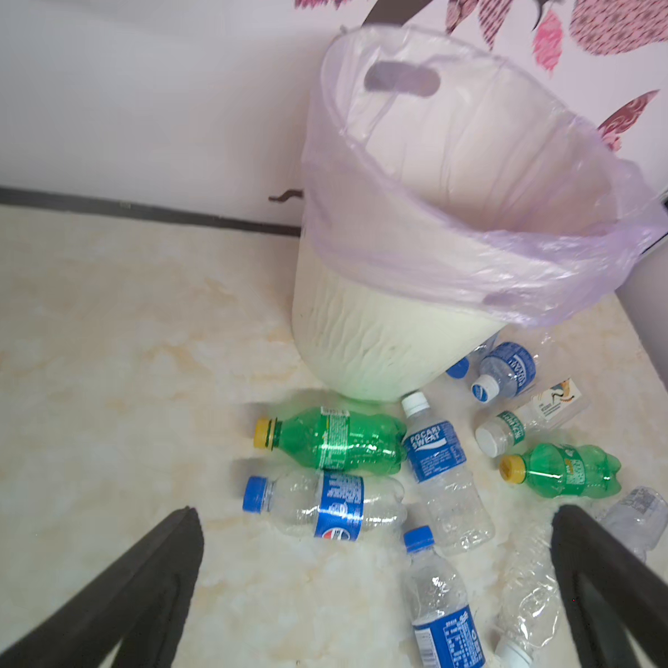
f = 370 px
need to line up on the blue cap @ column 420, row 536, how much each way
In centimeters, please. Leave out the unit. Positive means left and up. [-5.2, -27.2]
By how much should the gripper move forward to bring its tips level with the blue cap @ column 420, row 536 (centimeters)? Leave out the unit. 18.7
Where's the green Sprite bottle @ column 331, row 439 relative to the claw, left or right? left
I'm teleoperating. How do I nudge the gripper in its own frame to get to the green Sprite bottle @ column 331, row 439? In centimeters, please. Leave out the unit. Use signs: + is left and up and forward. [3.9, -18.6, 22.7]
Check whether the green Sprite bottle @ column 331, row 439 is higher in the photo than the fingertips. yes
